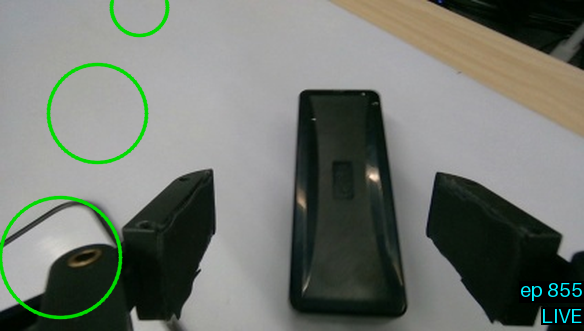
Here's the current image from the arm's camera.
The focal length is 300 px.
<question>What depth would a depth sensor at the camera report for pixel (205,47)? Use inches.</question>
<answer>Approximately 9.8 inches.</answer>
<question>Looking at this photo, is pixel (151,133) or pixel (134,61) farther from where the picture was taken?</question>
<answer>Probably pixel (134,61).</answer>
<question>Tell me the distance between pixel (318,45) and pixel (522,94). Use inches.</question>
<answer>About 6.2 inches.</answer>
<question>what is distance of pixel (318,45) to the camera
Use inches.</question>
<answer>About 9.7 inches.</answer>
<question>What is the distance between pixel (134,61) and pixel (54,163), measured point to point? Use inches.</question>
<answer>Around 4.0 inches, point to point.</answer>
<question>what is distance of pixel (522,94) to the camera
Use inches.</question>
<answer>Maybe 8.7 inches.</answer>
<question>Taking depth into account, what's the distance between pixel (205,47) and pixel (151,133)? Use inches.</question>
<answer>Best guess: 3.6 inches.</answer>
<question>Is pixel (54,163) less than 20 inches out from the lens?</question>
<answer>Yes</answer>
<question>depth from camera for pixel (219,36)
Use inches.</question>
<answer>Approximately 10.1 inches.</answer>
